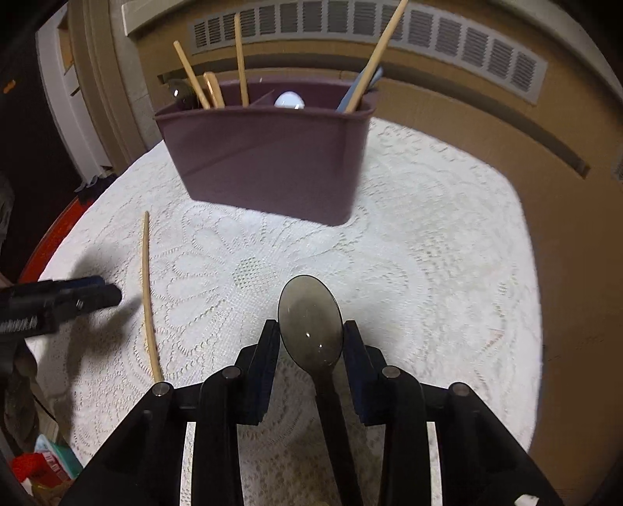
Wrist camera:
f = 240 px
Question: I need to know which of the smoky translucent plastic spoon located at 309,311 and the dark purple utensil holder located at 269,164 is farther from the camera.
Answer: the dark purple utensil holder

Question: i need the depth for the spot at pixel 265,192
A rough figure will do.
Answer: about 0.20 metres

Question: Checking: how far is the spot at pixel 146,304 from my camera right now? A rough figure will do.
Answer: about 0.17 metres

